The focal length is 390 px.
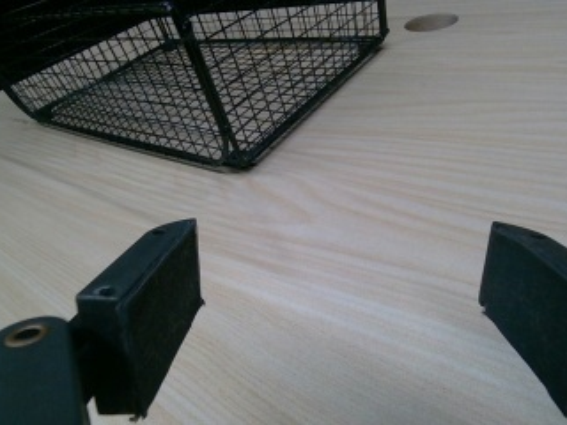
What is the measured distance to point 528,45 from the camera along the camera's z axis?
10.86 inches

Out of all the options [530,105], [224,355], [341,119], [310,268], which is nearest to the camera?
[224,355]

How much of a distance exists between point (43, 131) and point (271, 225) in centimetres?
32.8

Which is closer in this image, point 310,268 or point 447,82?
point 310,268

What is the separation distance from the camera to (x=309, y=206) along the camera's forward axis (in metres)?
0.207

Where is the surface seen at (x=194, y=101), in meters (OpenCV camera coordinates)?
(-0.082, -0.102, 0.359)

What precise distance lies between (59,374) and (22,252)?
0.791 feet

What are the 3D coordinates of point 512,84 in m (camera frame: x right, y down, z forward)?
(0.150, -0.084, 0.243)

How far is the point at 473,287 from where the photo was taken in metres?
0.145

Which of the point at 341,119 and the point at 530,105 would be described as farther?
the point at 341,119

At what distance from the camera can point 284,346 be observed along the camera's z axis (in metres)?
0.149

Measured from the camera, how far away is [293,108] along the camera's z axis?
293 mm

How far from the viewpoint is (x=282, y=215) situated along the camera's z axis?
0.680 feet

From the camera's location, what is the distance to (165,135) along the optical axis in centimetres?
29.8

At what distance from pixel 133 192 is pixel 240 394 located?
0.172 metres

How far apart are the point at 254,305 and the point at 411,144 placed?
5.21 inches

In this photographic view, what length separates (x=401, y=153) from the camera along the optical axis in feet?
0.722

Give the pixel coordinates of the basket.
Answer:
(194,80)
